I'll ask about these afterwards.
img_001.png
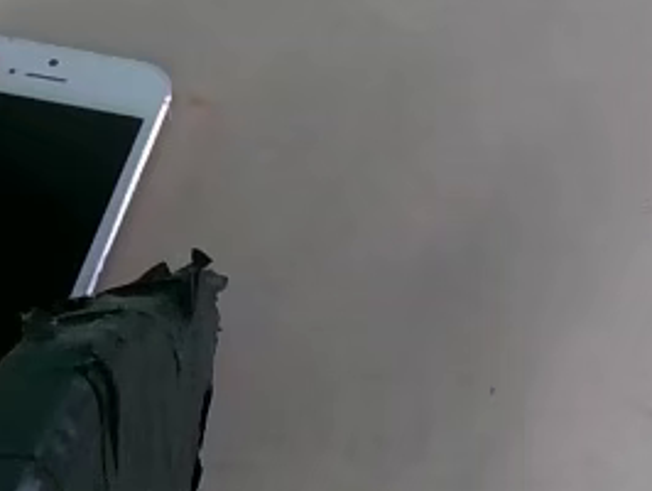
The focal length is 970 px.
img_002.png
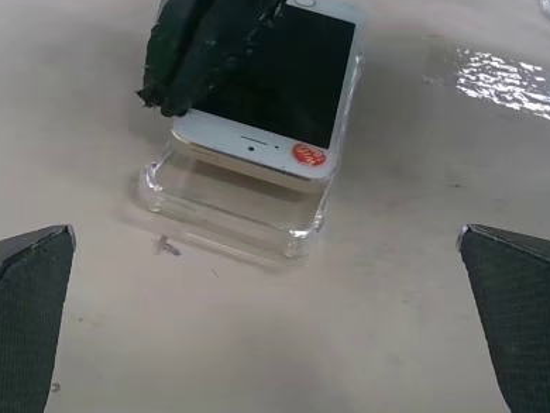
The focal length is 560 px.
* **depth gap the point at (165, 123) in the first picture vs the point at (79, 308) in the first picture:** 13.0cm
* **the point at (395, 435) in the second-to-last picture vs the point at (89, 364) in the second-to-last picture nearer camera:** The point at (89, 364) in the second-to-last picture
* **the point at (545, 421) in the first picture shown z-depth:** 18.3cm
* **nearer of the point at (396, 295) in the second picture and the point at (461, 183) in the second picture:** The point at (396, 295) in the second picture
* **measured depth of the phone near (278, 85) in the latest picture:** 19.8cm
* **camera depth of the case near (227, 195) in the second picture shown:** 18.2cm
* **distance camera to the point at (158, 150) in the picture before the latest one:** 22.0cm
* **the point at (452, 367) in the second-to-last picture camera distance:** 19.0cm
